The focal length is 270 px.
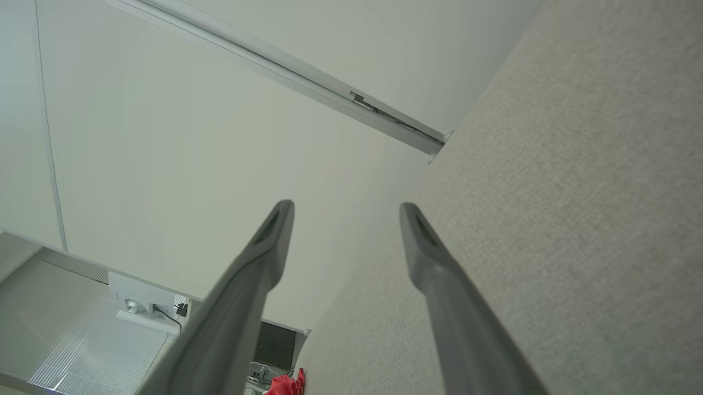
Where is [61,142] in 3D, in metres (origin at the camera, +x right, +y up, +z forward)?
(-0.848, 0.153, 0.744)

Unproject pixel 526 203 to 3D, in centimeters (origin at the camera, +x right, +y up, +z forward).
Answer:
(13.3, -0.7, 20.0)

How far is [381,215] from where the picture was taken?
0.814m

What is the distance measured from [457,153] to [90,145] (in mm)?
975

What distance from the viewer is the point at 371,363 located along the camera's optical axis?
1.020ft

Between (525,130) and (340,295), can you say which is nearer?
(525,130)

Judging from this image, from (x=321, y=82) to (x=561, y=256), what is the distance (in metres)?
0.579

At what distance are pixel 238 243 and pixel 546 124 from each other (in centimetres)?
91.7

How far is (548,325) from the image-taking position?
15.2 centimetres

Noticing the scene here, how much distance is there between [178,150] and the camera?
0.734 m

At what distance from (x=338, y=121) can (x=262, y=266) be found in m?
0.619

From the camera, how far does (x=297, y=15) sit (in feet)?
1.771

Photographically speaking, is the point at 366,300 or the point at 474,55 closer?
the point at 366,300

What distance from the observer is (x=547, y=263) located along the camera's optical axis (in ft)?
0.546

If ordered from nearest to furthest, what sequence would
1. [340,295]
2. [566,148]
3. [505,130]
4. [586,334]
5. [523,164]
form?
[586,334]
[566,148]
[523,164]
[505,130]
[340,295]

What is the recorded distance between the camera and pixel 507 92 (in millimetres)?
293

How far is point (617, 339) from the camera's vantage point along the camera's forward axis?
0.394 ft
